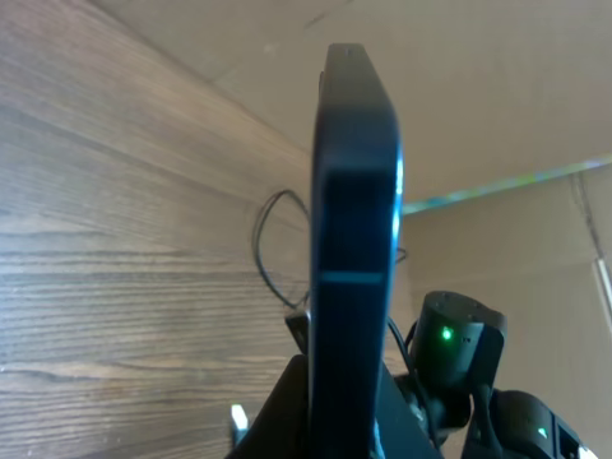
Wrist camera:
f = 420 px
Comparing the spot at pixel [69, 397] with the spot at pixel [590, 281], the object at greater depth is the spot at pixel [590, 281].
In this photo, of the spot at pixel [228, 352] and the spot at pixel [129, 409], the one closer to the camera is the spot at pixel [129, 409].
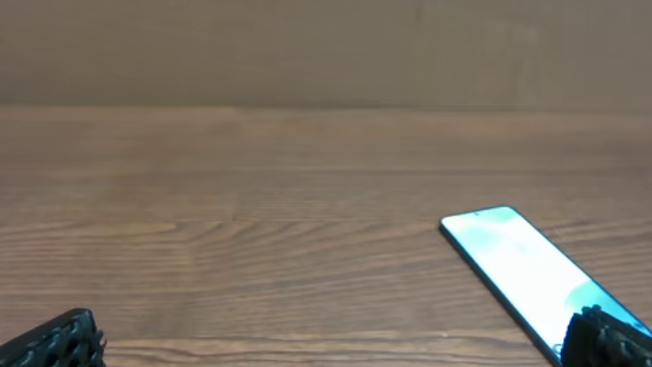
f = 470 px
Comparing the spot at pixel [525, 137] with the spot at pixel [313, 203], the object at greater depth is the spot at pixel [525, 137].
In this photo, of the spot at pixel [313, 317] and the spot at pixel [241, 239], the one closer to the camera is the spot at pixel [313, 317].
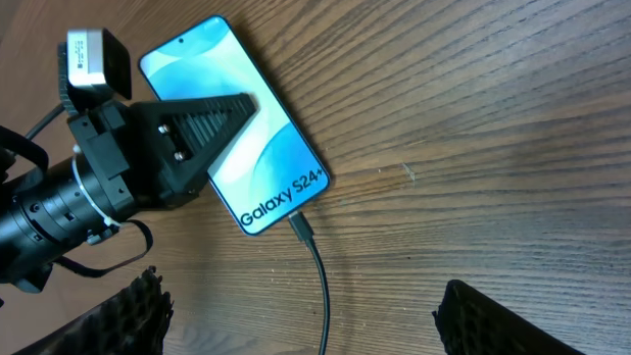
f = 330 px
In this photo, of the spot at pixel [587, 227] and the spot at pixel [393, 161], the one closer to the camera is the spot at pixel [587, 227].
